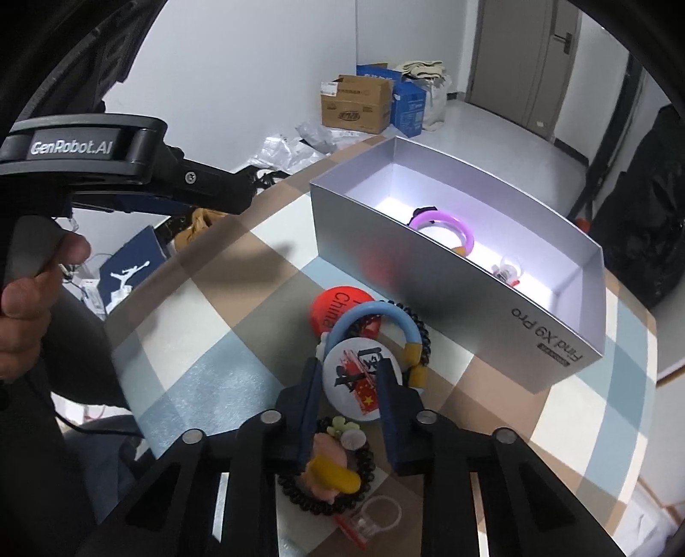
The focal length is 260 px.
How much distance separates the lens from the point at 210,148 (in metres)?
0.754

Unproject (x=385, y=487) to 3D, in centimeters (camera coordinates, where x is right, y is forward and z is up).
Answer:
(1.9, 10.9, -9.8)

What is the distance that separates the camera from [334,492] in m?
0.094

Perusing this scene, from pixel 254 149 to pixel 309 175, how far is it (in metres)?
0.872

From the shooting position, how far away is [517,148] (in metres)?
1.268

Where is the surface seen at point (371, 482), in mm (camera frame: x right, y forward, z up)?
(11, 111, -95)

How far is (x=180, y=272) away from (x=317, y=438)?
16.8 cm

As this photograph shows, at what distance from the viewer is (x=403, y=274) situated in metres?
0.143

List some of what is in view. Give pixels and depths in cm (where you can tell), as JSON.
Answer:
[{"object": "white round badge", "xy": [362, 377], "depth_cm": 11.9}, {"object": "black bead bracelet", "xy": [325, 507]}, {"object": "clear ring", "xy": [507, 266]}, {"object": "bench", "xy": [206, 343], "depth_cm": 15.3}, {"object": "blue-and-yellow bangle", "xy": [377, 311]}, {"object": "red round badge", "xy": [332, 306], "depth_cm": 15.9}]

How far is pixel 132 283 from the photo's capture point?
0.556 metres

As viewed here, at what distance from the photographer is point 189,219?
0.806m

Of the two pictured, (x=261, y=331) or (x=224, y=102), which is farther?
(x=224, y=102)

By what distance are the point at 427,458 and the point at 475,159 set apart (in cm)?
143.5

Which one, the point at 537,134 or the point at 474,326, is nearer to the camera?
the point at 474,326

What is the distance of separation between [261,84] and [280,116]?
17.7 centimetres

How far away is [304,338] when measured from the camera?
0.157 metres

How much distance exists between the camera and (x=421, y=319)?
0.161 m

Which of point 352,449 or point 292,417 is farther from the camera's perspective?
point 352,449
